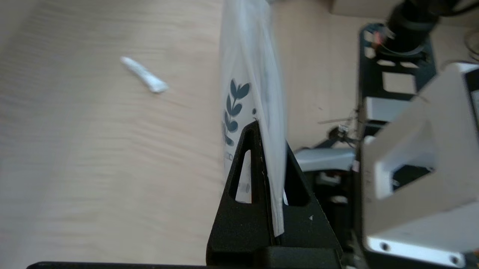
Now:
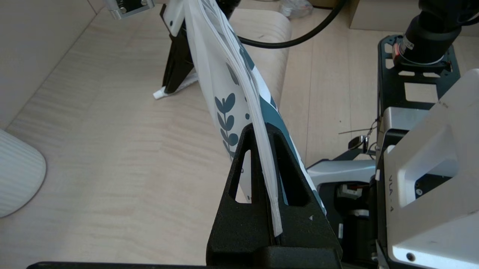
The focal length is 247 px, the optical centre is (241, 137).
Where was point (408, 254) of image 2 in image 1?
[383, 245]
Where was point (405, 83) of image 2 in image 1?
[383, 73]
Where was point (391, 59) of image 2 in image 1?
[372, 49]
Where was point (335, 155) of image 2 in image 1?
[314, 143]
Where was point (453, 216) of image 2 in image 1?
[428, 212]
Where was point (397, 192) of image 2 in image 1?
[374, 184]
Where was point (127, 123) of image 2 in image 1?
[90, 117]
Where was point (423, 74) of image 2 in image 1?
[401, 63]
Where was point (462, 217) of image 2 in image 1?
[437, 213]
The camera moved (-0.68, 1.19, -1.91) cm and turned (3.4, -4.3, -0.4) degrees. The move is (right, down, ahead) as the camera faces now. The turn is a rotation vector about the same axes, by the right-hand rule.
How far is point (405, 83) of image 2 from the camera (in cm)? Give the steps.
Match in image 1: (383, 73)
Lens distortion: small
Corrected for the turn = (383, 73) rotated by (-3.4, 4.3, 0.4) degrees = (407, 87)
Parallax in y = 87 - 83 = 4 px, too small to triangulate
Estimated depth ~ 52.3 cm
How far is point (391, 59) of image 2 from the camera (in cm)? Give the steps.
Match in image 1: (372, 49)
Lens distortion: small
Corrected for the turn = (372, 49) rotated by (-3.4, 4.3, 0.4) degrees = (394, 63)
Parallax in y = 63 - 59 = 4 px, too small to triangulate
Estimated depth ~ 55.8 cm
